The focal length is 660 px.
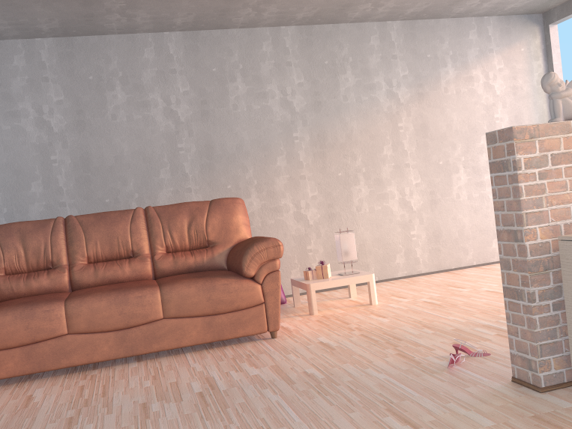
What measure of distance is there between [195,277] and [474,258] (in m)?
3.32

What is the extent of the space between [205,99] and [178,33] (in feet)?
2.03

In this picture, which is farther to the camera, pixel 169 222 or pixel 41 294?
pixel 169 222

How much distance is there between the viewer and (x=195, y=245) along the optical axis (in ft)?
16.0

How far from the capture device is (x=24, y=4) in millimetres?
4767

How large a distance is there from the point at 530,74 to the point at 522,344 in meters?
4.75

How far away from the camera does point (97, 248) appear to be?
470 centimetres

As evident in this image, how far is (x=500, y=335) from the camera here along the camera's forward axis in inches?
141

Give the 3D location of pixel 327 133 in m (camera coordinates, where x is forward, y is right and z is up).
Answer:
(6.21, 0.39, 0.76)

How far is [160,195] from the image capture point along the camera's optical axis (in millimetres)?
5841

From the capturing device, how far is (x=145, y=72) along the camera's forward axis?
582cm

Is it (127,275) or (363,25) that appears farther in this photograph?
(363,25)

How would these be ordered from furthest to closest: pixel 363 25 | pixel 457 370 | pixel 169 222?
pixel 363 25 → pixel 169 222 → pixel 457 370

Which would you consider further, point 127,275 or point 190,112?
point 190,112

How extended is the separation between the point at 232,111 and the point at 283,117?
46 centimetres

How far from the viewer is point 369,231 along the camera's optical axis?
6295 mm

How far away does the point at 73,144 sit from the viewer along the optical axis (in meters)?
5.68

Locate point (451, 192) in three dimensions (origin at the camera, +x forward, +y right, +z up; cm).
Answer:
(650, 163, 22)

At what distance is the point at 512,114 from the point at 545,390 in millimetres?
4609

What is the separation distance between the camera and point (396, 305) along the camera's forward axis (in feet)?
16.2

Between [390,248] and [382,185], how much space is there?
61 cm

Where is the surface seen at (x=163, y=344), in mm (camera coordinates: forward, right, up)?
(4116, -757, -805)

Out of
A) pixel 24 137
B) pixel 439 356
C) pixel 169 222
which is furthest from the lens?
pixel 24 137
